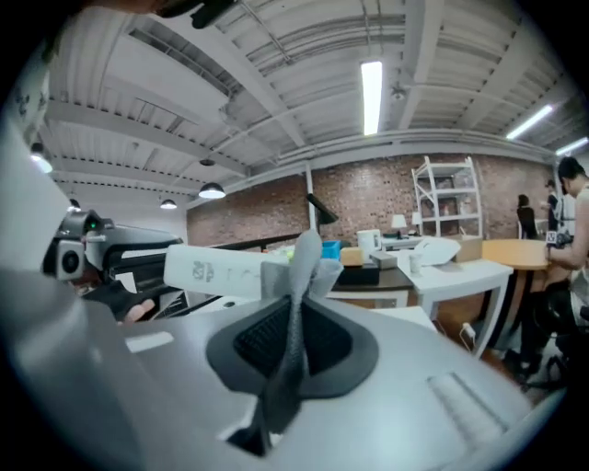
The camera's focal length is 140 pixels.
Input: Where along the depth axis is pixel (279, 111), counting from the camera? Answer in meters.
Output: About 1.551 m.
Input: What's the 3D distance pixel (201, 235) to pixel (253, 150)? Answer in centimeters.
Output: Around 372.8 cm.
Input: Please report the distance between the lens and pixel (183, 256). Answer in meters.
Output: It's roughly 0.112 m from the lens.
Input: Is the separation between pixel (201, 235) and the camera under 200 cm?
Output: No.
